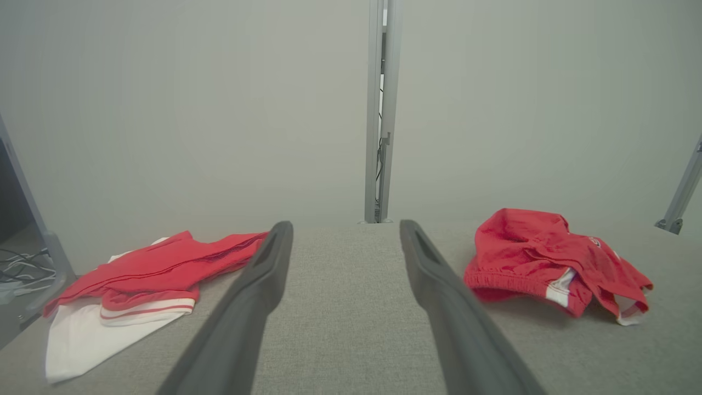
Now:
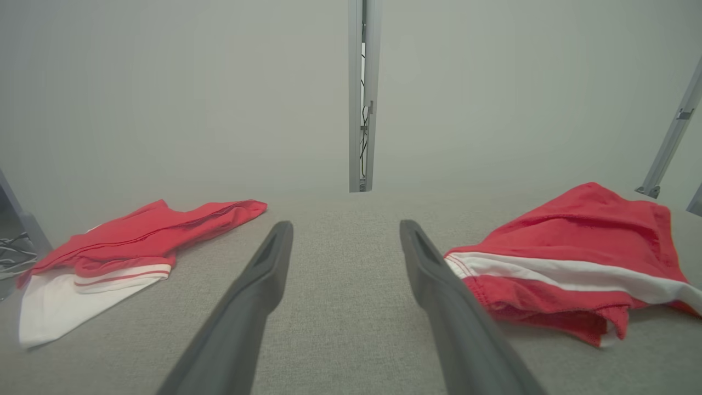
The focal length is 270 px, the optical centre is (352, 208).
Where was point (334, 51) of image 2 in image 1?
[354, 85]
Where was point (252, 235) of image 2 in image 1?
hidden
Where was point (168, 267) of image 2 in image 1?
[191, 302]
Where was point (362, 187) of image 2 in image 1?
[377, 215]
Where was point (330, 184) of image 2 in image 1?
[345, 211]
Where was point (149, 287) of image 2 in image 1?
[174, 322]
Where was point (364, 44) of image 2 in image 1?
[383, 75]
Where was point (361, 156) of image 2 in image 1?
[377, 179]
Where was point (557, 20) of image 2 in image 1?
[572, 55]
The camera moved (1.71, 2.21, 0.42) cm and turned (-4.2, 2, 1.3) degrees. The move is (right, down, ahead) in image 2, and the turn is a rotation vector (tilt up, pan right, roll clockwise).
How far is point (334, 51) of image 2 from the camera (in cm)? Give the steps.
Match in image 1: (354, 85)
Lens distortion: small
With the camera's turn undone = (354, 85) rotated by (4.2, -2, -1.3) degrees = (341, 60)
Parallax in y = 60 - 51 = 9 px, too small to triangulate
Depth by eye ≈ 65.3 cm
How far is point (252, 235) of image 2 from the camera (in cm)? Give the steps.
Match in image 1: hidden, so can't triangulate
Depth by eye ≈ 36.8 cm
